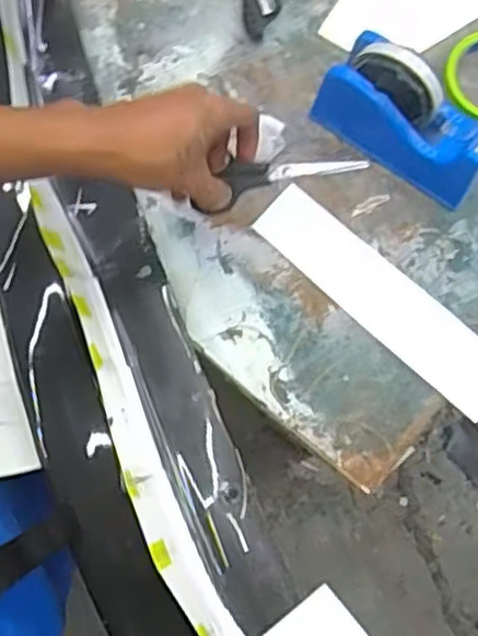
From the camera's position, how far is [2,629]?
482 mm

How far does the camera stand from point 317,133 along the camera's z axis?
0.665 m

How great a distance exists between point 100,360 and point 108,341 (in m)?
0.037

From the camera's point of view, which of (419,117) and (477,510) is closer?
(419,117)

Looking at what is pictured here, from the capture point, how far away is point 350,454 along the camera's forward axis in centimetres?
61.4

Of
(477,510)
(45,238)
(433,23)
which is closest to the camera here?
(45,238)

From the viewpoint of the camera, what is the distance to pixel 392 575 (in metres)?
1.316

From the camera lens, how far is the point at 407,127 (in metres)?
0.619

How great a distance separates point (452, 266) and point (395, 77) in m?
0.172

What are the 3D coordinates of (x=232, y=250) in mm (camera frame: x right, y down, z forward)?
(-6, -60, 650)

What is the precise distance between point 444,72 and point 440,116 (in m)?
0.093

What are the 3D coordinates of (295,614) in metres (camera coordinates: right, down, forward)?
(0.028, 0.142, 0.368)

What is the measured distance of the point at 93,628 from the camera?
2.052 feet

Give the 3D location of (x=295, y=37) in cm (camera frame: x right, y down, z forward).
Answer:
(5.5, -27.2, 69.4)

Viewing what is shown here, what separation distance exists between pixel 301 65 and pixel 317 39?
0.031 meters

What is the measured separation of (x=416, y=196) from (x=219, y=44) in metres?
0.237

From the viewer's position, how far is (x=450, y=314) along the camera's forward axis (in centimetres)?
63.2

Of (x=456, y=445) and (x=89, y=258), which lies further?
(x=456, y=445)

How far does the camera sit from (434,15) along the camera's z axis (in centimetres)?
70.4

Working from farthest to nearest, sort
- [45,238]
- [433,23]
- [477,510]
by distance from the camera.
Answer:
[477,510] → [433,23] → [45,238]

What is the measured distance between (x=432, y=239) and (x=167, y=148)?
10.97 inches

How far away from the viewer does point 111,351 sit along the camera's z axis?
572 mm

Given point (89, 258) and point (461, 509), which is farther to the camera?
point (461, 509)
